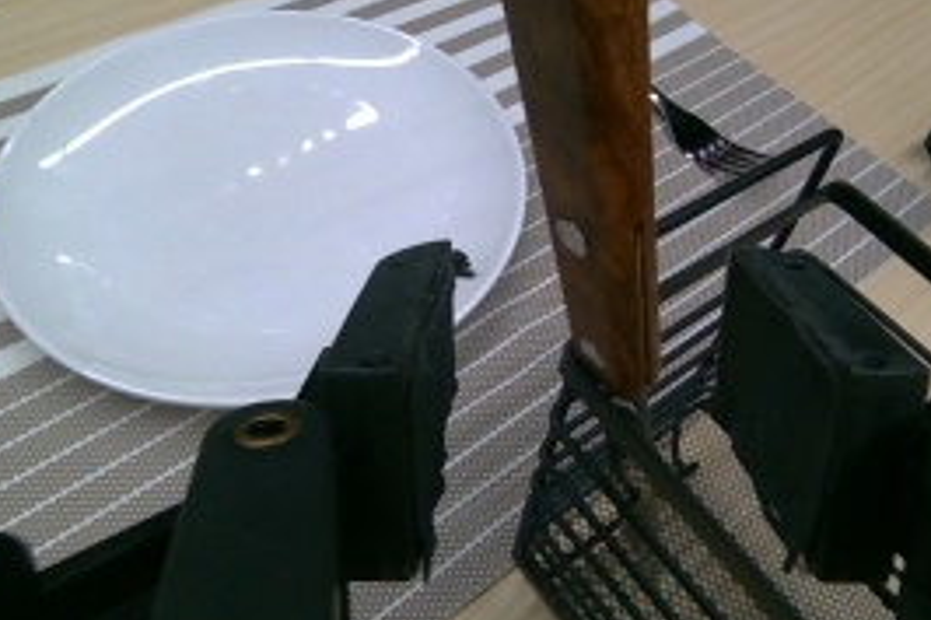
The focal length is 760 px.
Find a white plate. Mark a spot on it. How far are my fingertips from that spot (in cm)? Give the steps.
Where the fingertips would meet: at (597, 313), depth ≈ 11.2 cm
White plate: at (274, 145), depth ≈ 31.8 cm
Forward = object depth − fingertip depth = 31.8 − 11.2 = 20.6 cm
Right of the fingertips ≈ -11.6 cm
Down from the fingertips ≈ -5.8 cm
Total distance = √(forward² + right² + down²) = √(20.6² + (-11.6)² + (-5.8)²) = 24.3 cm
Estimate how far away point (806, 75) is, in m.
0.392
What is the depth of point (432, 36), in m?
0.379
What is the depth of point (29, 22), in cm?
35.8
